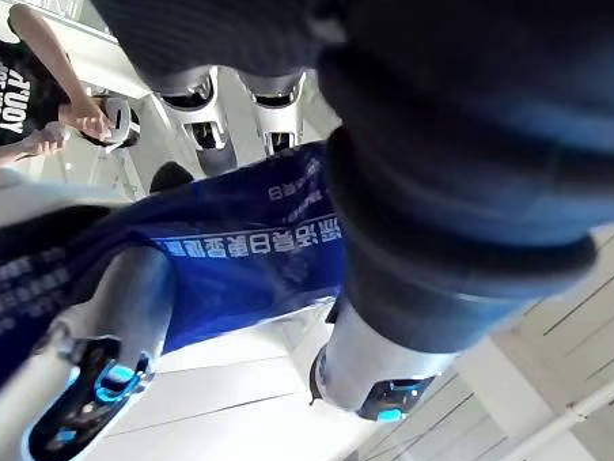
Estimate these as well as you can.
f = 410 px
What's the range from the camera to the surface at x=611, y=329? (Unit: centimetres) Answer: 208.2 centimeters.
Work out how far the surface at x=193, y=31 is from the camera's viewpoint. (Unit: centimetres) Answer: 9.1 centimeters.
Estimate how far from the lens the surface at x=504, y=186 is. (Unit: centimetres) Answer: 7.0 centimeters.
Judge whether the surface at x=563, y=382 lies more than 300 centimeters away from the camera. Answer: No.
Measure the surface at x=552, y=433 to the surface at x=563, y=382, straight line. (Unit: centimetres) Answer: 46.8 centimeters.
As seen in the photo, which lies farther from the camera: the surface at x=552, y=433 or the surface at x=367, y=313? Answer: The surface at x=552, y=433.
How far away from the viewer does the surface at x=531, y=95 sit? (Unit: centimetres) Answer: 6.0 centimeters.
Work out how far the surface at x=193, y=31 is from the surface at x=531, y=95. (Unit: centimetres) Answer: 6.8 centimeters.
